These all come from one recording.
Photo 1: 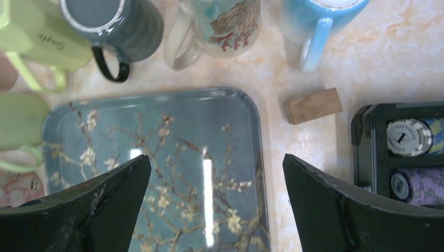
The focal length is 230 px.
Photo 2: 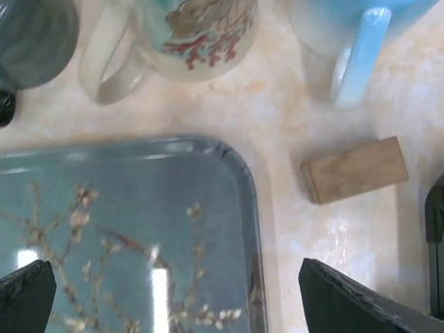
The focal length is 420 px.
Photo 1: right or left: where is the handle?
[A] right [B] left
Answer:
A
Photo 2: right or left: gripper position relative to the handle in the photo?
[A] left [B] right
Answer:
A
